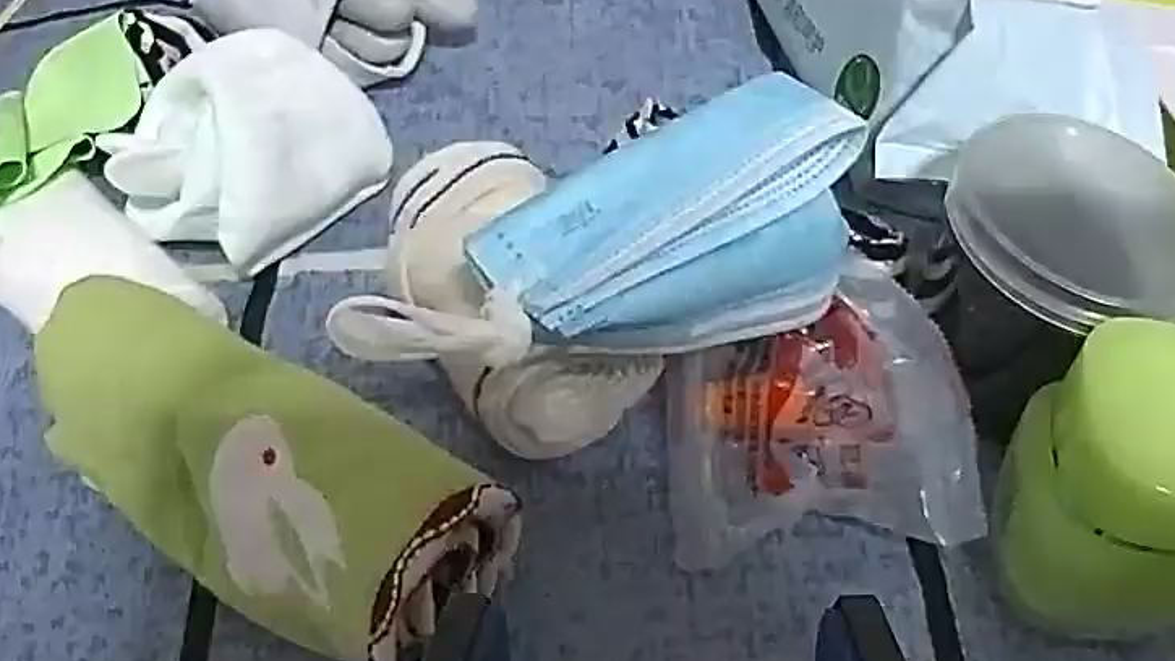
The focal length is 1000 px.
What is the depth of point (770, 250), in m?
0.208
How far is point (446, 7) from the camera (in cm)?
32.0
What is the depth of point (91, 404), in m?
0.185
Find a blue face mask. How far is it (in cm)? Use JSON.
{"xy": [709, 230], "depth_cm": 19.6}
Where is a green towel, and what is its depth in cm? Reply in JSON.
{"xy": [331, 524], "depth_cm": 16.7}
